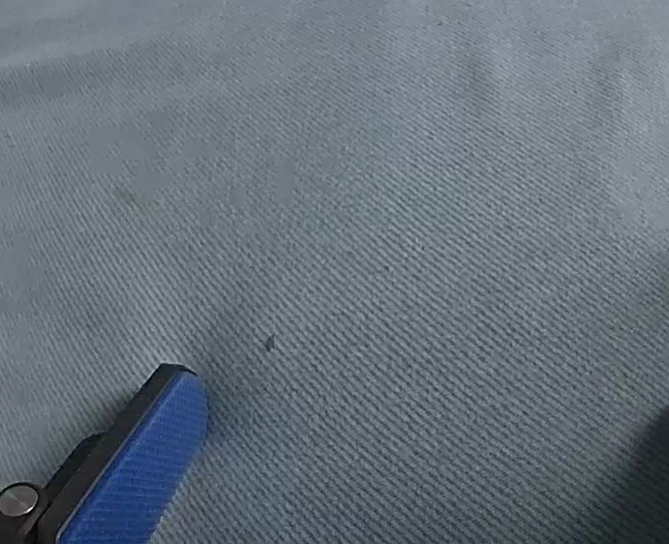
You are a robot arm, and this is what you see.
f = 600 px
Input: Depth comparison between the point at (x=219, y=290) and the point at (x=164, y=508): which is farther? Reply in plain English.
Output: It's the point at (x=219, y=290).
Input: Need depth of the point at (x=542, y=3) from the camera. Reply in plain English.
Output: Estimated at 16.9 cm.
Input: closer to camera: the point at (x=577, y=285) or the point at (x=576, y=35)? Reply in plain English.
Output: The point at (x=577, y=285), it seems.
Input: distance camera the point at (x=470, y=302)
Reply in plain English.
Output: 12.1 cm from the camera.
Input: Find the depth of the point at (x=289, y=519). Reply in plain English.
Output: 10.4 cm, roughly.
